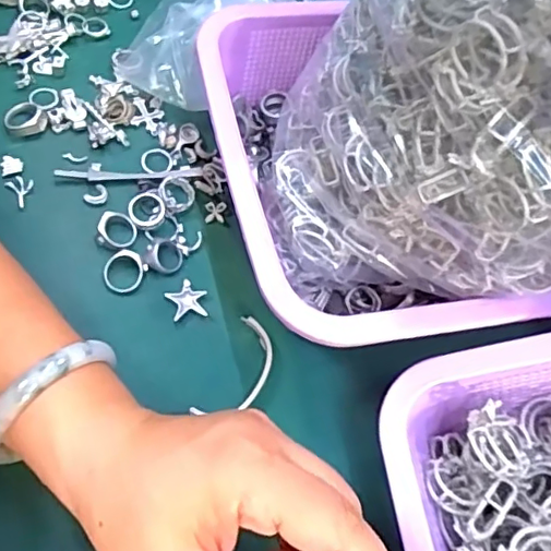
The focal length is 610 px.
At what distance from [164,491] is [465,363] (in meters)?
0.161

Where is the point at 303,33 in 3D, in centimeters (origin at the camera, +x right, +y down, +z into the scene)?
(1.9, -15.8, 38.3)

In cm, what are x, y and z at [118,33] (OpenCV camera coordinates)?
(-11.9, -18.5, 43.1)

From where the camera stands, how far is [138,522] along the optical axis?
22.1 centimetres

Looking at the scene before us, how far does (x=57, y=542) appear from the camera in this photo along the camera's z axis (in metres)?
0.295

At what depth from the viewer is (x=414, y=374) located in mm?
315

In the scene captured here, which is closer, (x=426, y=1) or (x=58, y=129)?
(x=426, y=1)

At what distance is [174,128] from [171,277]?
0.112 metres

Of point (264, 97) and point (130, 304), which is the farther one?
point (264, 97)

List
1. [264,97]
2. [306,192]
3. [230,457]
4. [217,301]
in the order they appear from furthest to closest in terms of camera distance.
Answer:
[264,97] → [217,301] → [306,192] → [230,457]

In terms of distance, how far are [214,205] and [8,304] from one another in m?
0.159

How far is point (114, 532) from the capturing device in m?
0.225

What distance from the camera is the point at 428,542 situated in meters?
0.292

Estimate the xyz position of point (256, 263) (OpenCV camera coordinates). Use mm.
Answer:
(-10, -7, 302)

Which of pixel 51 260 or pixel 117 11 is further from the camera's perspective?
pixel 117 11

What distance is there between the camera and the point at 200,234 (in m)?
0.378

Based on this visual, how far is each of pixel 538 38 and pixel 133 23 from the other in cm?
32.6

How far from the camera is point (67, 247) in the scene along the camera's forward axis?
1.154ft

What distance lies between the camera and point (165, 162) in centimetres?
39.7

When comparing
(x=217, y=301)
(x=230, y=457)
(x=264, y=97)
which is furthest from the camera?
(x=264, y=97)

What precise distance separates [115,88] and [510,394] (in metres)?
0.300

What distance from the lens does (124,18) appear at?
0.440 meters
